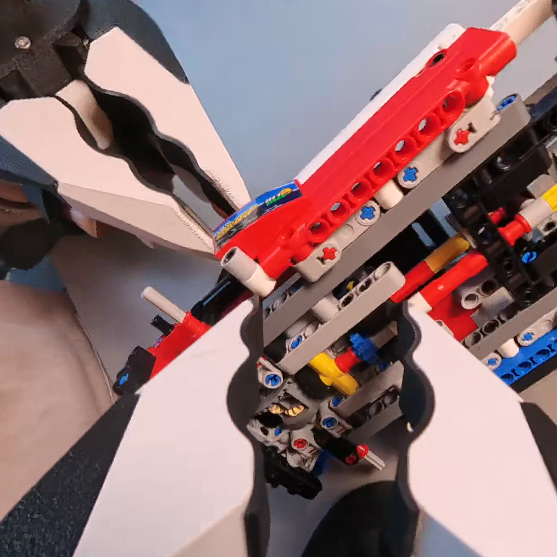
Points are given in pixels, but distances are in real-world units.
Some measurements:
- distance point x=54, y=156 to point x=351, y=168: 116 mm
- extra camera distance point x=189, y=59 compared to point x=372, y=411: 207 mm
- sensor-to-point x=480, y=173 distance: 129 mm
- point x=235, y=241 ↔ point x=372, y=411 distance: 84 mm
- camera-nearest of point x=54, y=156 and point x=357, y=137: point x=357, y=137
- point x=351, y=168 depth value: 130 mm
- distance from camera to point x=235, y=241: 148 mm
